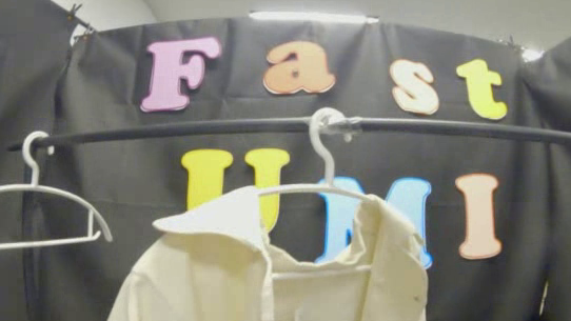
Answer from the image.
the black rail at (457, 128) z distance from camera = 15.2 inches.
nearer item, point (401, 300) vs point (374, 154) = Point (401, 300).
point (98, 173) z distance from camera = 39.6 inches.
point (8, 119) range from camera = 33.4 inches.
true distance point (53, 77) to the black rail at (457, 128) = 53.1 inches.
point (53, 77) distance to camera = 42.0 inches.
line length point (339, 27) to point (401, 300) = 43.6 inches.
